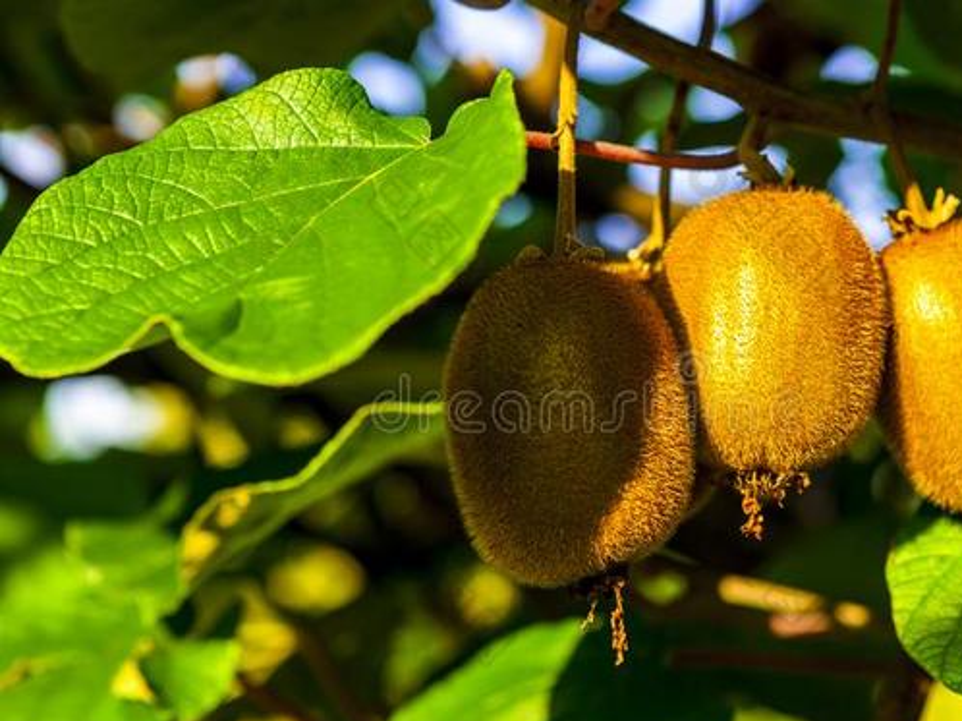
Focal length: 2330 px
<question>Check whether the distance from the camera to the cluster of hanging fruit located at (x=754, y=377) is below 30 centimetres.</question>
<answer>no</answer>
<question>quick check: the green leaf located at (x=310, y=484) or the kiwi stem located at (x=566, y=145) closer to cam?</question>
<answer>the kiwi stem</answer>
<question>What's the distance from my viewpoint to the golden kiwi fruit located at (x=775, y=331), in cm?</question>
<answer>approximately 45.6 centimetres</answer>
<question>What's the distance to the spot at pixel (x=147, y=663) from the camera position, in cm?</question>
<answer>approximately 60.7 centimetres</answer>
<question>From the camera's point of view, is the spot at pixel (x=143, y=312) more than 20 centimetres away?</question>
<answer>yes</answer>
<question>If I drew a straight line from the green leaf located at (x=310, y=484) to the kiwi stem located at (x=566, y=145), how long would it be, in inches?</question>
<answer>approximately 5.1 inches</answer>
